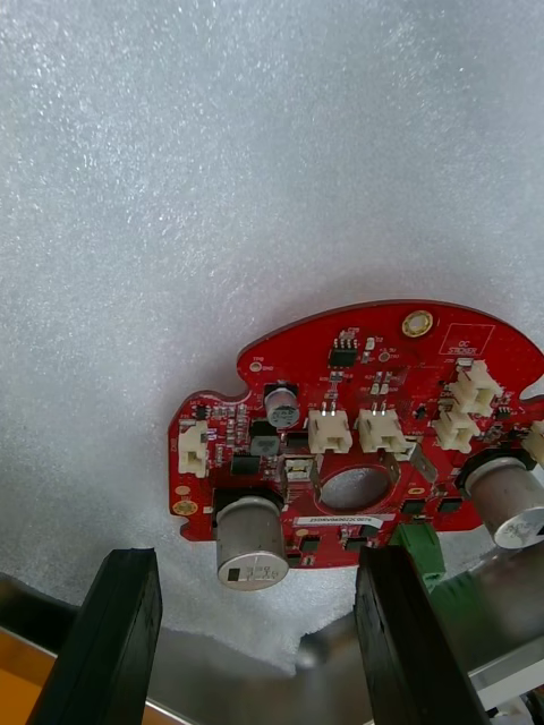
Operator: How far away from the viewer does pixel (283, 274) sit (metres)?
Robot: About 0.090 m
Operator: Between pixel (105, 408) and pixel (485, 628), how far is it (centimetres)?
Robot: About 12.6 cm
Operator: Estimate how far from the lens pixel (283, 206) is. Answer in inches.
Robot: About 3.3 in
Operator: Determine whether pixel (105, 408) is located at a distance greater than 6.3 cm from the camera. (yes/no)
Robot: Yes
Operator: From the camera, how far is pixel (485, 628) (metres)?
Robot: About 0.129 m
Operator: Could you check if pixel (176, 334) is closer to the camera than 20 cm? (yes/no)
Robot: Yes
